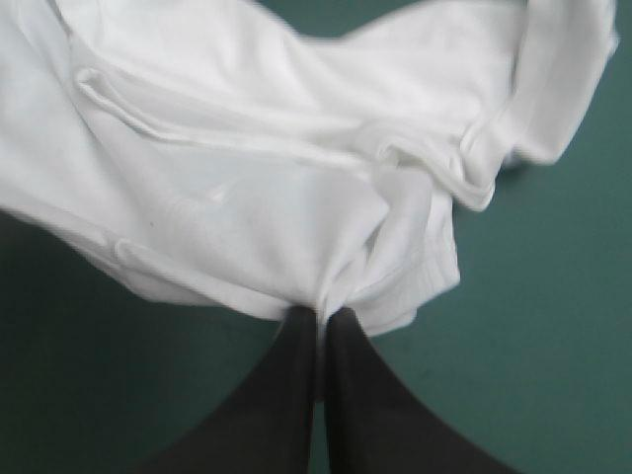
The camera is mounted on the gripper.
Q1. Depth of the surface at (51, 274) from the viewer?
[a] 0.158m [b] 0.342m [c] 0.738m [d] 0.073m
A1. b

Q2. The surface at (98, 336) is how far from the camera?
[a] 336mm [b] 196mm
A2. a

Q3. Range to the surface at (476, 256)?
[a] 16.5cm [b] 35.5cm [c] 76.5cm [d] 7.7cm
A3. b

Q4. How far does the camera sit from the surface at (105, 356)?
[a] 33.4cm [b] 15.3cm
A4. a

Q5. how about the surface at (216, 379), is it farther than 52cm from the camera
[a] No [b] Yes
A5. a

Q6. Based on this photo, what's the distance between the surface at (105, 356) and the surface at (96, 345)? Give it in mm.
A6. 10mm.

